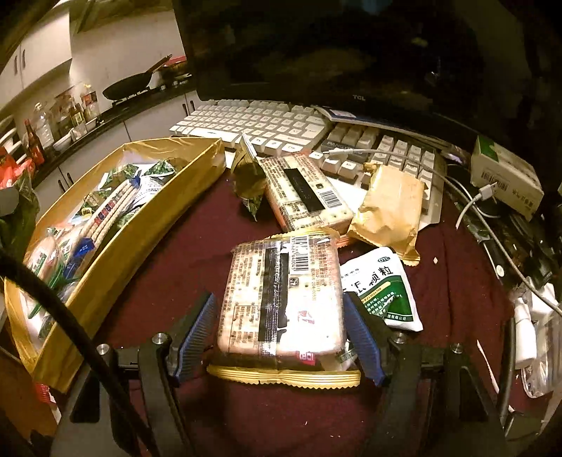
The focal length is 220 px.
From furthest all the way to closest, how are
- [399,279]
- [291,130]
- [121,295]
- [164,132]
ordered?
[164,132]
[291,130]
[121,295]
[399,279]

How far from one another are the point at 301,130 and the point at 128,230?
0.224 m

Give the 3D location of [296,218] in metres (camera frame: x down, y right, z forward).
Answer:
(-0.015, 0.014, 0.159)

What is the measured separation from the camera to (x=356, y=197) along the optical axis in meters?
0.195

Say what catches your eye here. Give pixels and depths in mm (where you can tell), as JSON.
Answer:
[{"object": "gold-walled cardboard tray", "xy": [116, 253], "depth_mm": 130}, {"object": "maroon-clothed bench", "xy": [196, 246], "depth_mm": 175}, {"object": "clear-wrapped cracker pack", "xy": [281, 298]}]

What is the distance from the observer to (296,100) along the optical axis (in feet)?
0.972

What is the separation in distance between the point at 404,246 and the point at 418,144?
164 mm

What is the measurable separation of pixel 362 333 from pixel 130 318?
0.158 m

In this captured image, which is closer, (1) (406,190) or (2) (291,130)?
(1) (406,190)

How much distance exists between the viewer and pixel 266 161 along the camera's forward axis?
20.6 centimetres

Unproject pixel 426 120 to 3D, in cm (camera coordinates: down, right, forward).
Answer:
(-15.5, 19.5, 20.5)

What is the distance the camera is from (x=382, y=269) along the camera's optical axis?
126 mm

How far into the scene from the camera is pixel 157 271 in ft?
0.520

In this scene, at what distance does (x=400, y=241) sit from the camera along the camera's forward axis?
14.4 cm

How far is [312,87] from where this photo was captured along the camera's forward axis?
265 millimetres

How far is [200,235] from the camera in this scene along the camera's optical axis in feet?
0.601

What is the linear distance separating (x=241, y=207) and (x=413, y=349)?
0.590 feet

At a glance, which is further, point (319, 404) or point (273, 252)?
point (273, 252)
